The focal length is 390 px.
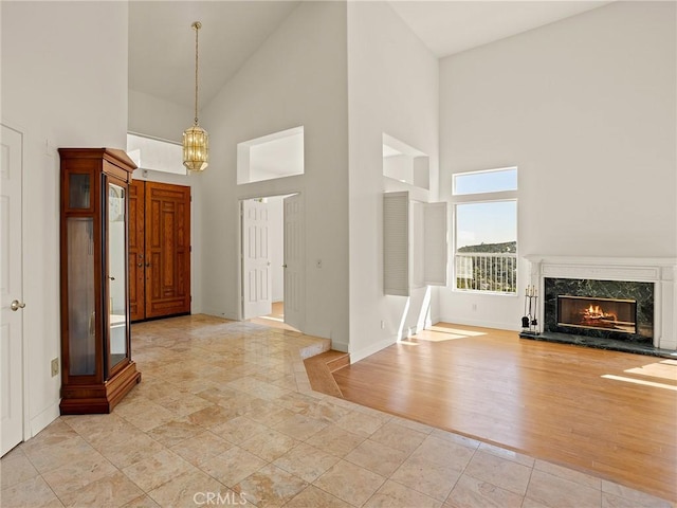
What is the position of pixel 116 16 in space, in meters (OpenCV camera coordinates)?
(-2.01, -2.15, 3.49)

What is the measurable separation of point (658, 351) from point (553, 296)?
4.86 feet

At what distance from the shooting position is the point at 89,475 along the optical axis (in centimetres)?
214

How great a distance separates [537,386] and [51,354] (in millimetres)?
4441

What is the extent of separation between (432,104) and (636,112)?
3089mm

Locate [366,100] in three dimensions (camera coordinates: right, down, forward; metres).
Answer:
(0.38, -2.07, 5.17)

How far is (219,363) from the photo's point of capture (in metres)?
4.14

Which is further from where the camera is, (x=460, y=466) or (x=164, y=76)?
(x=164, y=76)

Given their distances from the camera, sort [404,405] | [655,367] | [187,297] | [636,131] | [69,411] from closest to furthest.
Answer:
[69,411]
[404,405]
[655,367]
[636,131]
[187,297]

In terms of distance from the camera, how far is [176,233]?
669 cm

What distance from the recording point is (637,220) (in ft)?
18.3

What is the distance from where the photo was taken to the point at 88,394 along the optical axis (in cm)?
289

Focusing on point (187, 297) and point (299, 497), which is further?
point (187, 297)

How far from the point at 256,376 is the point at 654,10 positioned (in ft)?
23.7

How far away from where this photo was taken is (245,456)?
7.71 ft

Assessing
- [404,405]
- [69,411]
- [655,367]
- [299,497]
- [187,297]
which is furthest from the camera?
[187,297]

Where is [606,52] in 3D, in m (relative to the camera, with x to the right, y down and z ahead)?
(4.04, -3.04, 5.80)

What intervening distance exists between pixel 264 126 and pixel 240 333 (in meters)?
3.12

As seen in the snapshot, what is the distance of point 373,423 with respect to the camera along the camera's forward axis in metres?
2.79

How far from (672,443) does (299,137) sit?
722cm

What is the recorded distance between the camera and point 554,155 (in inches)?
244

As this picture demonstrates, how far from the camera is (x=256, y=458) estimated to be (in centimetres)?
233

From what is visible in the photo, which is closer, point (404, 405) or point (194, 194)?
point (404, 405)
